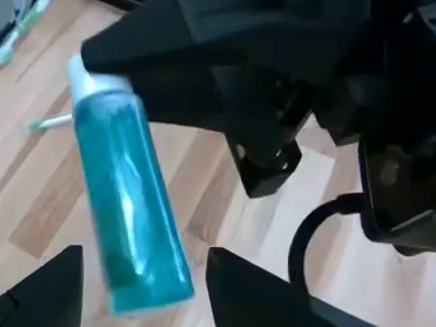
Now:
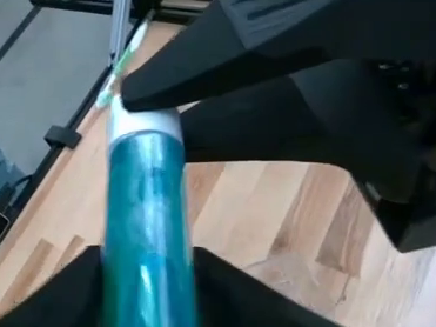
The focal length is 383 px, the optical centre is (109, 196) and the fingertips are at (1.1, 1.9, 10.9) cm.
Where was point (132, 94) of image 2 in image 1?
[96, 58]
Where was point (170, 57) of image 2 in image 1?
[127, 31]
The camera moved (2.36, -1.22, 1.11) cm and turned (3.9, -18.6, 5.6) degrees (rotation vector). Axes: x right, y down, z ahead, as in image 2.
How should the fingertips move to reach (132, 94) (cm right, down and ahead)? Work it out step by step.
In image 1: (96, 58)
Lens distortion: small
Without the rotation = (96, 58) rotated by (-3.9, 18.6, -5.6) degrees = (210, 78)
Shift in x = 210 - 132 = 78 px
Pixels from centre = 210 - 109 = 101 px
Depth = (focal length * move right - pixels from centre * move ahead) / shift = (383 * 2.36 - 101 * 1.11) / 78 = (903.88 - 112.11) / 78 = 791.77 / 78 = 10.2 cm
Right of the camera = (x - centre x) * depth / focal length = (132 - 109) * 10.2 / 383 = 0.6 cm
Down from the camera = (y - centre y) * depth / focal length = (94 - 196) * 10.2 / 383 = -2.7 cm
From the fingertips = (right, down, depth) - fingertips = (0.6, -2.7, 10.2) - (1.1, 1.9, 10.9) = (-0.5, -4.6, -0.7) cm
If I closed now, would that point be between the fingertips? no
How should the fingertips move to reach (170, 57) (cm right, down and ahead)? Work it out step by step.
In image 1: (127, 31)
Lens distortion: small
Without the rotation = (127, 31) rotated by (-3.9, 18.6, -5.6) degrees = (240, 45)
Shift in x = 240 - 170 = 70 px
Pixels from centre = 240 - 109 = 131 px
Depth = (focal length * move right - pixels from centre * move ahead) / shift = (383 * 2.36 - 131 * 1.11) / 70 = (903.88 - 145.41) / 70 = 758.47 / 70 = 10.8 cm
Right of the camera = (x - centre x) * depth / focal length = (170 - 109) * 10.8 / 383 = 1.7 cm
Down from the camera = (y - centre y) * depth / focal length = (57 - 196) * 10.8 / 383 = -3.9 cm
From the fingertips = (right, down, depth) - fingertips = (1.7, -3.9, 10.8) - (1.1, 1.9, 10.9) = (0.6, -5.8, -0.1) cm
If I closed now, would that point be between the fingertips? no
